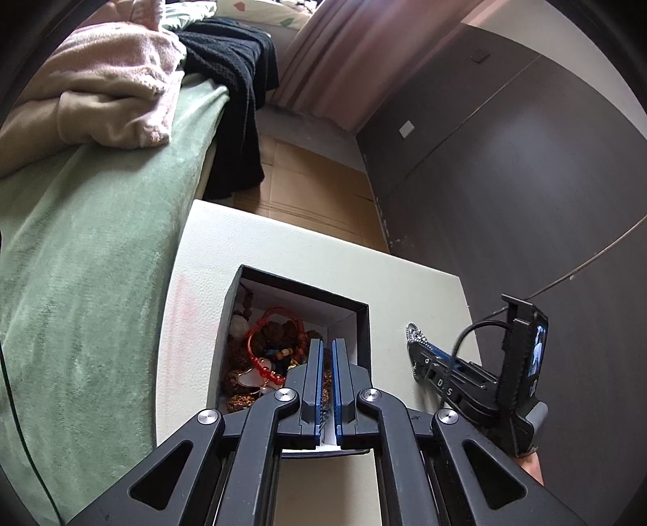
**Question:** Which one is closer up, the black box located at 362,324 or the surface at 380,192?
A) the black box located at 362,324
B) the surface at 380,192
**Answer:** A

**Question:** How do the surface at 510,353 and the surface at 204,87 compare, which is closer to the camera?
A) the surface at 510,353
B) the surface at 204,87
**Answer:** A

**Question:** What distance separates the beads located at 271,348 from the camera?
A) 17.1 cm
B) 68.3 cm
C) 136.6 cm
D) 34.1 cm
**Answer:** A

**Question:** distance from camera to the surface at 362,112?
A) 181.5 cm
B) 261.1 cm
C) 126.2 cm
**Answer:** C

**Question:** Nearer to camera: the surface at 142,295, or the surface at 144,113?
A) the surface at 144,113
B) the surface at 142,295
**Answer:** B

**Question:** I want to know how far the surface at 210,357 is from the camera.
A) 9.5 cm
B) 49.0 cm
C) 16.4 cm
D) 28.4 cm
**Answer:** C

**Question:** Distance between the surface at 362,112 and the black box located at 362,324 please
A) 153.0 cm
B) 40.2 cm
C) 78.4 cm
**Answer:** A

